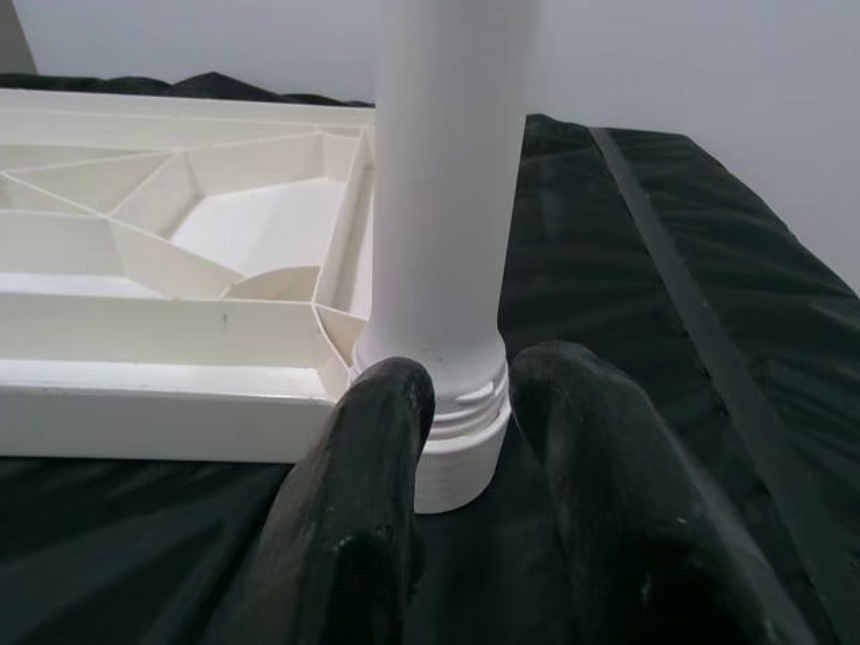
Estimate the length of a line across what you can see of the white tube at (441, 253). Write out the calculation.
Physical span ≈ 3.1 cm
Edges: (373, 248), (504, 258)
Span in pixels = sqrt((504 - 373)^2 + (258 - 248)^2) = 131 px
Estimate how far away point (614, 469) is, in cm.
6.2
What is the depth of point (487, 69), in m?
0.101
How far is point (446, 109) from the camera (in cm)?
10.5
